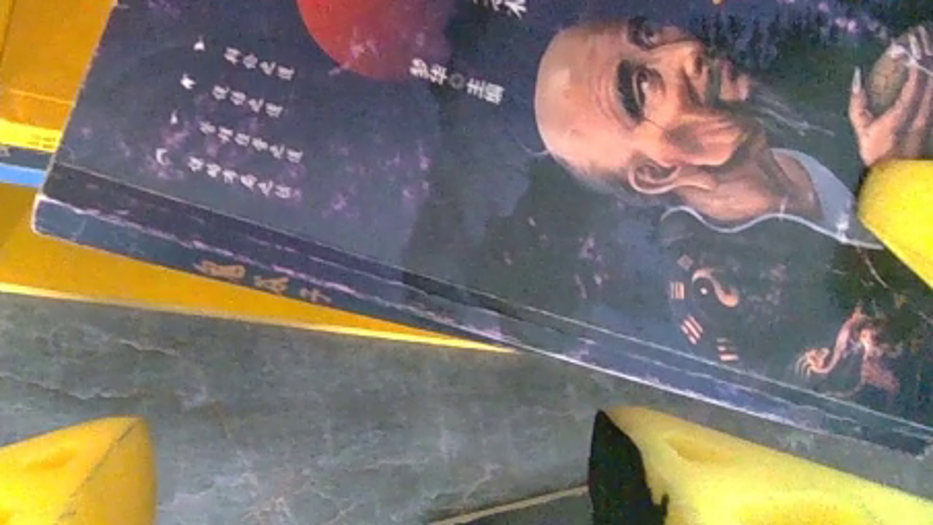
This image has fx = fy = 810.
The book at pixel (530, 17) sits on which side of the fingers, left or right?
Right
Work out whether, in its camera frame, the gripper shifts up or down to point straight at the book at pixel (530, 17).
Up
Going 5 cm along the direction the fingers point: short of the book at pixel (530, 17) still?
Yes
